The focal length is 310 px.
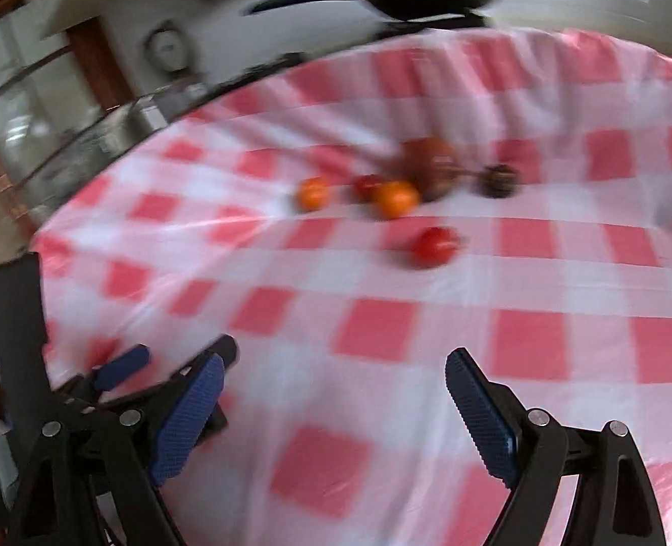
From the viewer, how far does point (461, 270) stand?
0.24m

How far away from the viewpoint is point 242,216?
380 mm

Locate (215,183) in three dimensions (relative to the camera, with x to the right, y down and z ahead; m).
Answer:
(-0.159, -0.117, 0.377)

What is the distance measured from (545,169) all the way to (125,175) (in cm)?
51.7

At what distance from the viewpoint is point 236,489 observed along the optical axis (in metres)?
0.16

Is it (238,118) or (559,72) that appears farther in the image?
(238,118)

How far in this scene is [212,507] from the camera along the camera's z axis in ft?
0.51

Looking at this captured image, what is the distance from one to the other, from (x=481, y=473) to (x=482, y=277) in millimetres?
149

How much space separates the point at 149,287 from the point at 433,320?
331 mm

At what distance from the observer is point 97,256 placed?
0.963 feet

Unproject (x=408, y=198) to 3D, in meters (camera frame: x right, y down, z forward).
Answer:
(0.072, -0.075, 0.299)

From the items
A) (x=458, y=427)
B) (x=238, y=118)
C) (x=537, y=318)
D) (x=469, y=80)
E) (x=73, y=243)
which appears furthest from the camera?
(x=238, y=118)

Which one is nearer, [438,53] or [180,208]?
[438,53]

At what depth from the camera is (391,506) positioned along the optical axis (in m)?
0.13

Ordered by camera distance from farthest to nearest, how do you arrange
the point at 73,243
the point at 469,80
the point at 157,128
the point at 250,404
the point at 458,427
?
the point at 157,128
the point at 73,243
the point at 469,80
the point at 250,404
the point at 458,427

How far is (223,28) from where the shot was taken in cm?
78.3

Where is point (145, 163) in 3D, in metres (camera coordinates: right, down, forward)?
(-0.266, -0.152, 0.354)

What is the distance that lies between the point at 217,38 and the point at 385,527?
1.28 meters

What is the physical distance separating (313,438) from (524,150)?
0.33 metres

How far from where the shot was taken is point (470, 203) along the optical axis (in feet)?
0.97

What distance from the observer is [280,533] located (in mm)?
134

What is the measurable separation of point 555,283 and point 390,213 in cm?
17.2

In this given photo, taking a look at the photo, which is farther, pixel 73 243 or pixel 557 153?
pixel 73 243
